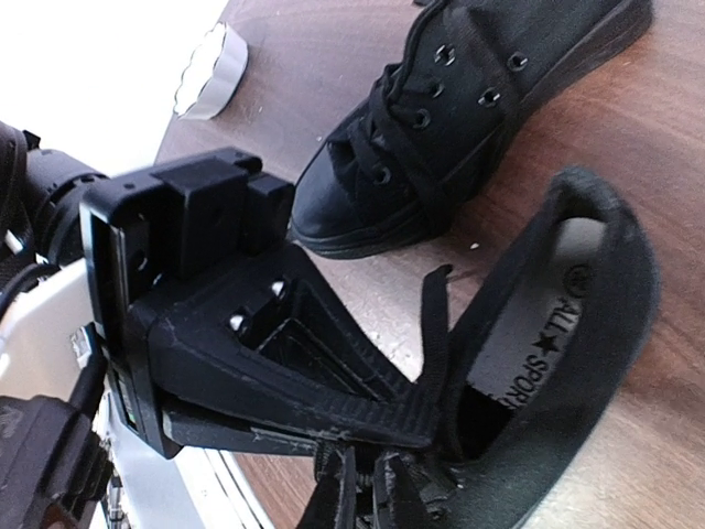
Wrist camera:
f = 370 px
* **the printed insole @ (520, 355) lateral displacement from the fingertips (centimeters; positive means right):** +6
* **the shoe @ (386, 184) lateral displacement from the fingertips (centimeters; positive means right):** +1
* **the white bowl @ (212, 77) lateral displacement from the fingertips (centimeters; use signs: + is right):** -17
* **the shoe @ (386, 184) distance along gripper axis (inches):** 4
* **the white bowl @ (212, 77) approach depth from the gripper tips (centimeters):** 37
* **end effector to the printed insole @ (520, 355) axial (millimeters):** 45
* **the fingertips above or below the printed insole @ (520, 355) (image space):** below
